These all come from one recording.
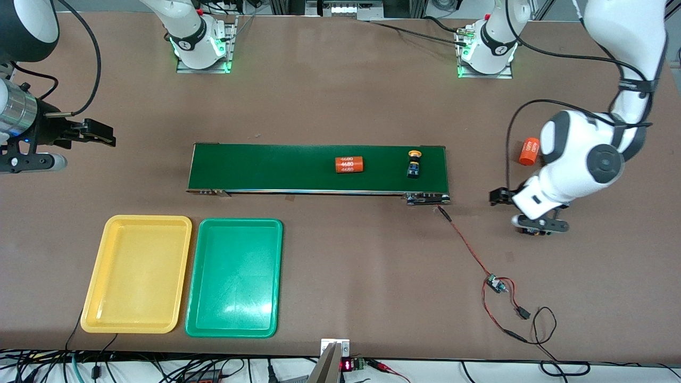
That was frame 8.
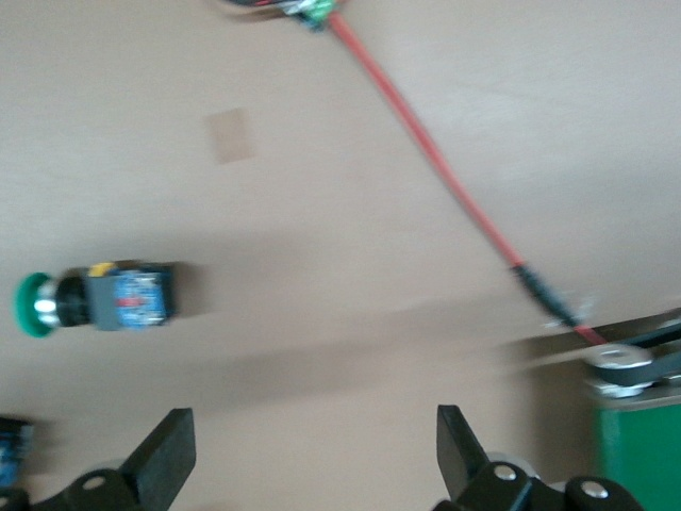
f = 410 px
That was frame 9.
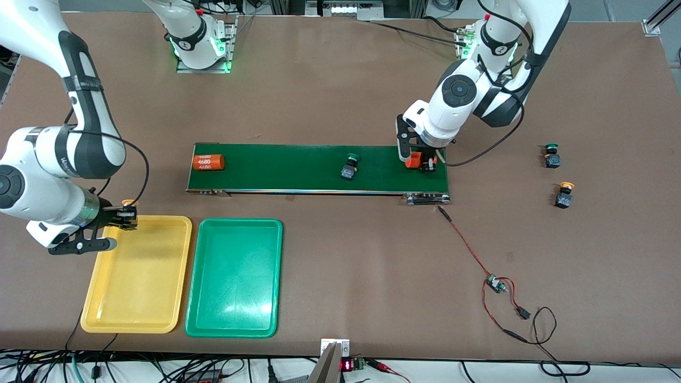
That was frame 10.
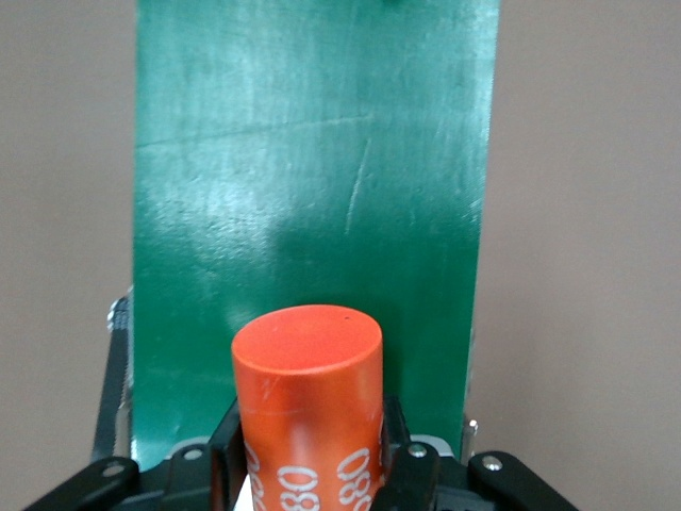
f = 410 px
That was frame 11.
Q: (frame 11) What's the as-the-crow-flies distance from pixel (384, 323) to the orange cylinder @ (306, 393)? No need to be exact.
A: The real-world distance between pixel (384, 323) and the orange cylinder @ (306, 393) is approximately 3 inches.
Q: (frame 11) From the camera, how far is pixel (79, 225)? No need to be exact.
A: The distance between the lens and pixel (79, 225) is 10 inches.
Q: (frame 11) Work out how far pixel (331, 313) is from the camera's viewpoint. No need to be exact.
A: Looking through the camera, pixel (331, 313) is about 6 inches away.
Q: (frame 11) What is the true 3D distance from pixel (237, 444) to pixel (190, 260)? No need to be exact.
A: distance from pixel (237, 444) to pixel (190, 260) is roughly 3 inches
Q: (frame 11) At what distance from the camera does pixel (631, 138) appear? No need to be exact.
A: The depth at pixel (631, 138) is 10 inches.
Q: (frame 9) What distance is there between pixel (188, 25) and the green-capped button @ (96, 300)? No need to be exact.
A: In the real scene, pixel (188, 25) and the green-capped button @ (96, 300) are separated by 7 inches, point to point.
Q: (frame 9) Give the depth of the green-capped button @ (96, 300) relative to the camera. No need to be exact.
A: The photo places the green-capped button @ (96, 300) at a depth of 9 inches.
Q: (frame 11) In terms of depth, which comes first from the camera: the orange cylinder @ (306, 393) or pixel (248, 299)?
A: The nearer to the camera, of the orange cylinder @ (306, 393) and pixel (248, 299), is the orange cylinder @ (306, 393).
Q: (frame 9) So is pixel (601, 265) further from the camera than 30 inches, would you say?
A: No.
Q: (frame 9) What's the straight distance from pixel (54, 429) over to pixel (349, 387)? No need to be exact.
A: As the crow flies, pixel (54, 429) to pixel (349, 387) is 8 inches.
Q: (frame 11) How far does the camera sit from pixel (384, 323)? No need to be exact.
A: In camera coordinates, pixel (384, 323) has a depth of 7 inches.
